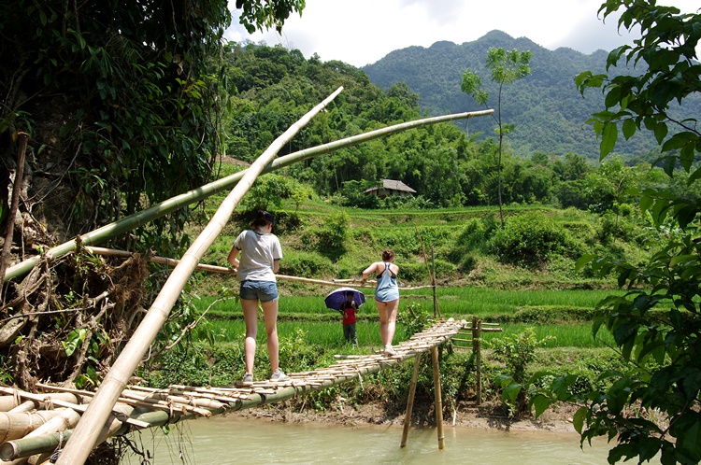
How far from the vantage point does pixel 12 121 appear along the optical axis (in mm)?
2869

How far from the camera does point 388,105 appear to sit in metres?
40.1

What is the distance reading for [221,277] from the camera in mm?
15492

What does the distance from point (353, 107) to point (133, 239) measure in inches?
1549

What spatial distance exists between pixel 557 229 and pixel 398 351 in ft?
45.0

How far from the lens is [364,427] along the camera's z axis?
8203 mm

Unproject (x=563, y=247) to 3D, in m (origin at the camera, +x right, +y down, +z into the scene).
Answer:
(6.11, 0.44, 16.67)

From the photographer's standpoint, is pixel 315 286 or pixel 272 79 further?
pixel 272 79

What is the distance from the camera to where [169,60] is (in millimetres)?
3541

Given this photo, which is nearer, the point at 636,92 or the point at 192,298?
the point at 636,92

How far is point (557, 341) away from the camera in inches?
377

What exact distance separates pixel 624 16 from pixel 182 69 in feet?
9.26

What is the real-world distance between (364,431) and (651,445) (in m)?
7.07

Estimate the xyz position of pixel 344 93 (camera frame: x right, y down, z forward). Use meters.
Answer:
(-0.46, -10.45, 43.69)

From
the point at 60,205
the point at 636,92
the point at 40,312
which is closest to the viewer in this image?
the point at 636,92

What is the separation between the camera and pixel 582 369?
331 inches

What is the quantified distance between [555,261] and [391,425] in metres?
9.73

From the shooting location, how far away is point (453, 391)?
838cm

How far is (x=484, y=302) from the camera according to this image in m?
12.5

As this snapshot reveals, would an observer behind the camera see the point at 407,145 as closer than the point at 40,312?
No

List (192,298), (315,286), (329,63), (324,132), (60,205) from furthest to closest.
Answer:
(329,63) > (324,132) > (315,286) > (192,298) > (60,205)

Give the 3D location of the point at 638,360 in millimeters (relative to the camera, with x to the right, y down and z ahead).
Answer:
(769, 343, 1547)

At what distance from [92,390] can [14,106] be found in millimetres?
1549
